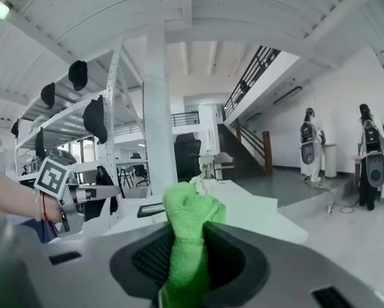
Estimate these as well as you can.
Operator: From where this photo was taken, how far away is the cloth at (187, 221)?
(1) 0.2 feet
(2) 0.4 feet
(3) 0.3 feet
(4) 0.1 feet
Robot: (3)
Operator: From where this photo was taken, how far away is the spot at pixel (225, 162)?
(1) 34.7 feet
(2) 9.0 feet
(3) 22.1 feet
(4) 14.1 feet
Robot: (2)
Operator: From where this photo was taken, how far away is the spot at pixel (272, 76)?
(1) 4.0 feet
(2) 7.1 feet
(3) 12.6 feet
Robot: (2)
Operator: From where this photo was taken, how far away is the spot at pixel (213, 120)?
(1) 6.9 feet
(2) 14.0 feet
(3) 9.8 feet
(4) 4.9 feet
Robot: (3)
Operator: From where this photo was taken, how far away is the spot at pixel (267, 63)?
(1) 18.9 feet
(2) 8.3 feet
(3) 12.5 feet
(4) 28.5 feet
Robot: (2)
Operator: From where this photo was taken, how far away is the spot at pixel (139, 169)?
(1) 118.9 feet
(2) 26.2 feet
(3) 12.3 feet
(4) 55.8 feet
Robot: (3)
Operator: Estimate, in the real 3D scene, the distance from the cloth at (187, 221) to the spot at pixel (267, 63).
(1) 13.6 feet
(2) 7.1 feet
(3) 26.3 feet
(4) 50.7 feet
Robot: (1)
Operator: What distance separates the spot at pixel (139, 169) from the spot at pixel (267, 67)?
(1) 16.3 feet
(2) 31.5 feet
(3) 118.5 feet
(4) 61.1 feet
Robot: (1)
